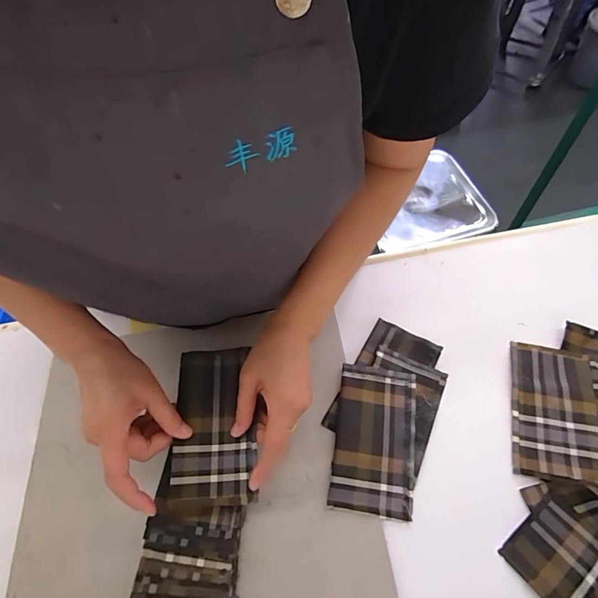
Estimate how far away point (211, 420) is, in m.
0.38
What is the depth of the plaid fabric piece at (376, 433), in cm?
41.4
